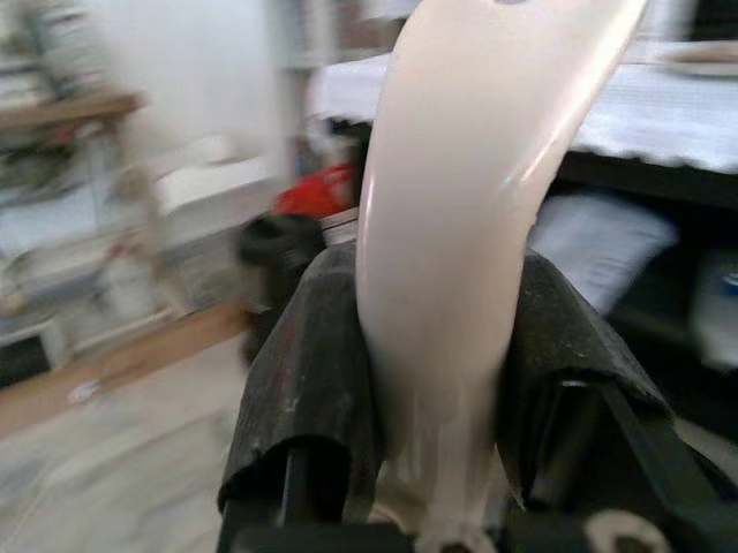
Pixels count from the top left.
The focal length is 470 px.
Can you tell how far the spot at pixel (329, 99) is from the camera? ~100.1 centimeters
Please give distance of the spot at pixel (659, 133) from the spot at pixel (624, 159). ~6.0 centimeters
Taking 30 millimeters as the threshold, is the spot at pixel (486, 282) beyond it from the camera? yep
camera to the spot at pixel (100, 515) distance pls ~89.4 centimeters
